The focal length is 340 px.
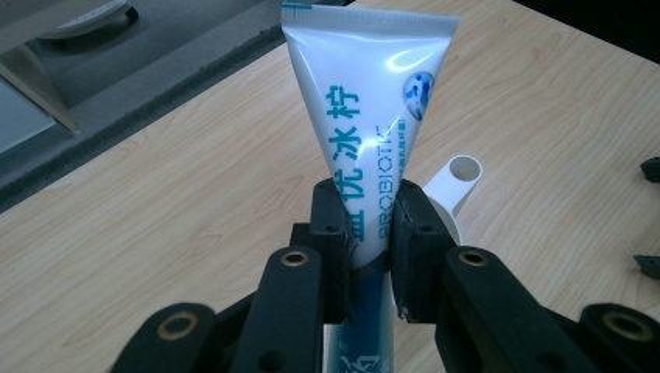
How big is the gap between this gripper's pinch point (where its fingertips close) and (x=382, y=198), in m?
0.03

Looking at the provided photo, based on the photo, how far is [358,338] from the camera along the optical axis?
0.309 feet

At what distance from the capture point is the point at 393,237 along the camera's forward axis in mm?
93

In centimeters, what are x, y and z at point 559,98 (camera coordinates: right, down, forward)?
(24.9, -9.6, 36.5)

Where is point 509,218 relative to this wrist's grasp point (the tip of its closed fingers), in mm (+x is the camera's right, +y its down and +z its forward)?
(152, 21, 190)

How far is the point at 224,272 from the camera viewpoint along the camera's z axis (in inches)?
12.01

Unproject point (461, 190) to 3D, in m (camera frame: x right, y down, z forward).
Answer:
(0.083, 0.002, 0.213)

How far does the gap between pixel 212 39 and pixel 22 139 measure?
78.6 cm

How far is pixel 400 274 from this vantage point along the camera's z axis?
0.280 feet

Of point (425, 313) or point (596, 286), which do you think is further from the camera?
point (596, 286)

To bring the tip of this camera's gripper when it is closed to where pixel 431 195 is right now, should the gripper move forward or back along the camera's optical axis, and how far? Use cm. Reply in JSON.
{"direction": "forward", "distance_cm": 9.9}

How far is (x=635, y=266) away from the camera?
10.68 inches

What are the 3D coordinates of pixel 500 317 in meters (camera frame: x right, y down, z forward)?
(0.028, 0.022, 0.055)

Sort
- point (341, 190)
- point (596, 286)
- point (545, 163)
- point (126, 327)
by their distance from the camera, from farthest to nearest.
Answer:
point (545, 163)
point (126, 327)
point (596, 286)
point (341, 190)

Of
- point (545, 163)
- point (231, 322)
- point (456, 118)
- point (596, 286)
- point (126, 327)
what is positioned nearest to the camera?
point (231, 322)

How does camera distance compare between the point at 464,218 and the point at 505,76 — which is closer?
the point at 464,218

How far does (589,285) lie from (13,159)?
5.324 feet

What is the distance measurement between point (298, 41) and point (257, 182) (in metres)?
0.28

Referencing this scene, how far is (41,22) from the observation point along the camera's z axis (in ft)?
3.33

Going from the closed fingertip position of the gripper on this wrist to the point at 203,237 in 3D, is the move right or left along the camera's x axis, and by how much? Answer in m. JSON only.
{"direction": "left", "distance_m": 0.132}

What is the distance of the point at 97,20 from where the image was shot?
1.44m

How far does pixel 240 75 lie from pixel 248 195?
17.9 centimetres

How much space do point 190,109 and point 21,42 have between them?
40.99 inches

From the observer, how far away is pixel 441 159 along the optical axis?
0.34 m

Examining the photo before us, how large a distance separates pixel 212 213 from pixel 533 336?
322mm

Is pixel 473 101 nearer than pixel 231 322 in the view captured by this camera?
No

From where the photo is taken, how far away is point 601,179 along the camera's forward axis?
313 mm
